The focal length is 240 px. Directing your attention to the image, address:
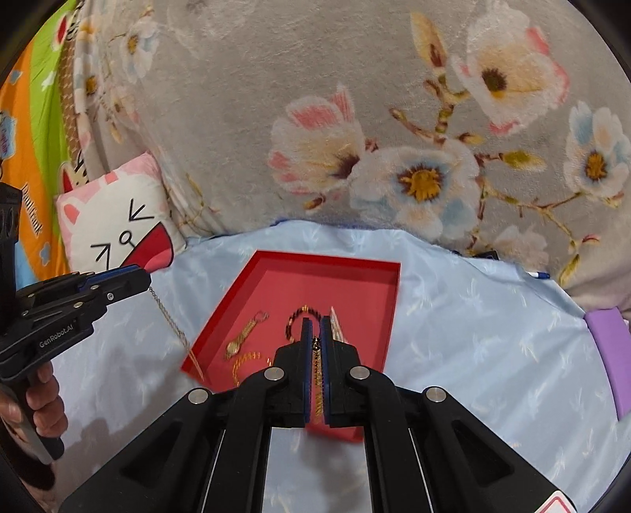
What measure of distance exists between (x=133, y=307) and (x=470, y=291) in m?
0.660

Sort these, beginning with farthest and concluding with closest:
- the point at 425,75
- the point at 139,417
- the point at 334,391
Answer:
the point at 139,417 > the point at 425,75 > the point at 334,391

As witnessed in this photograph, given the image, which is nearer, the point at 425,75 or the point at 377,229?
the point at 425,75

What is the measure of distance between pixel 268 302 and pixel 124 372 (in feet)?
0.993

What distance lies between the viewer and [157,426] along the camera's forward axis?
0.047 m

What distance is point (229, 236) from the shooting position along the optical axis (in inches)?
22.00

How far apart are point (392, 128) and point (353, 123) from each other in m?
0.056

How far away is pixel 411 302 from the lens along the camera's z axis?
339 mm

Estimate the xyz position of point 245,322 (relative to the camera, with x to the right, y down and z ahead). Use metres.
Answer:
(-0.113, 0.090, 0.367)

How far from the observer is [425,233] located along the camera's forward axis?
1.299 ft

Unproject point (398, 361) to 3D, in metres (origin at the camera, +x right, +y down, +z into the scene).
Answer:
(0.106, 0.124, 0.286)

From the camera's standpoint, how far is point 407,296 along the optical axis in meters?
0.346

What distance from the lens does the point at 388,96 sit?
0.821ft

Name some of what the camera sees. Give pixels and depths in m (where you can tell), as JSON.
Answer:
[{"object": "thin chain", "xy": [170, 320]}, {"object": "gold rope chain", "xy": [316, 375]}, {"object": "gold watch", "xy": [241, 339], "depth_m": 0.339}, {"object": "dark beaded bracelet", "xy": [300, 312]}]

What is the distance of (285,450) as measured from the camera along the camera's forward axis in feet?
0.712

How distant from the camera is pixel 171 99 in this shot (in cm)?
33.6

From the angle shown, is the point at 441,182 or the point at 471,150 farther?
the point at 441,182

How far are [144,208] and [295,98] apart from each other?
459mm
